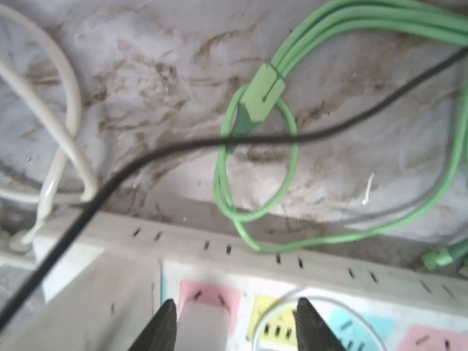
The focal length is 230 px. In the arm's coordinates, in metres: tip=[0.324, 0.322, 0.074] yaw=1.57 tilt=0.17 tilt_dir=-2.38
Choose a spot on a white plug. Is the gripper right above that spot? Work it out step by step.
White plug: at (203, 334)
Going straight down, the gripper lands at: (244, 264)
Error right in the image ≈ -0.018 m
Error up in the image ≈ -0.025 m
Image right, in the arm's axes = (cos(yaw), sin(yaw)) = (cos(1.57), sin(1.57)) = (0.001, 1.000)
Image up, in the arm's axes = (-sin(yaw), cos(yaw)) = (-1.000, 0.001)
Move = error right × image right + error up × image up = -0.018 × (0.001, 1.000) + (-0.025) × (-1.000, 0.001) = (0.025, -0.018) m
Goal = tip + move = (0.324, 0.322) + (0.025, -0.018) = (0.349, 0.304) m
Length of the move = √(0.025² + (-0.018)²) = 0.031 m
Lined up (within 0.02 m)? 0.031 ≥ 0.02, so no
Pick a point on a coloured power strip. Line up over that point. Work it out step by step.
Coloured power strip: at (320, 275)
Going straight down, the gripper lands at: (244, 264)
Error right in the image ≈ 0.041 m
Error up in the image ≈ -0.007 m
Image right, in the arm's axes = (cos(yaw), sin(yaw)) = (cos(1.57), sin(1.57)) = (0.001, 1.000)
Image up, in the arm's axes = (-sin(yaw), cos(yaw)) = (-1.000, 0.001)
Move = error right × image right + error up × image up = 0.041 × (0.001, 1.000) + (-0.007) × (-1.000, 0.001) = (0.007, 0.041) m
Goal = tip + move = (0.324, 0.322) + (0.007, 0.041) = (0.331, 0.363) m
Length of the move = √(0.007² + 0.041²) = 0.042 m
Lined up already (within 0.02 m)? 0.042 ≥ 0.02, so no
